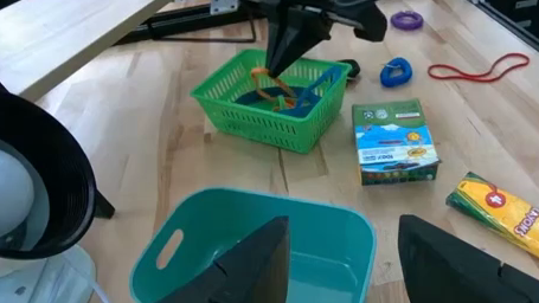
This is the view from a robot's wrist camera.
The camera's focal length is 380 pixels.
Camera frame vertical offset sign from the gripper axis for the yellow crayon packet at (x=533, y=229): down
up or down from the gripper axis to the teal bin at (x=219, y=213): down
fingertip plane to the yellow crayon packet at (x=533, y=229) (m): 0.158
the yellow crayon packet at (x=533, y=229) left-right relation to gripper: right
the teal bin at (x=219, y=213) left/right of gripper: left
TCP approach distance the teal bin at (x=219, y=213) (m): 0.180
